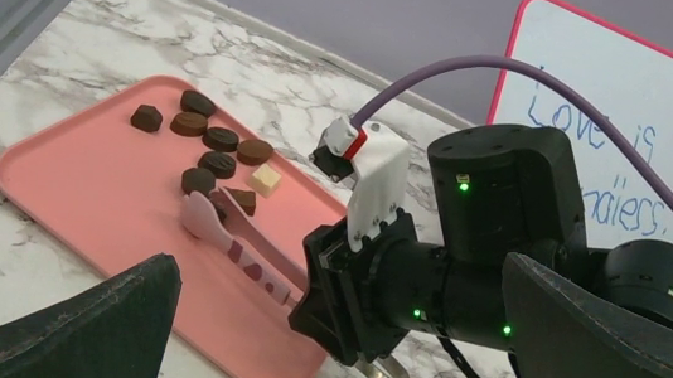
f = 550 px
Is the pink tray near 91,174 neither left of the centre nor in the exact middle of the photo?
no
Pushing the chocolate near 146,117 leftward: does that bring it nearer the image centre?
no
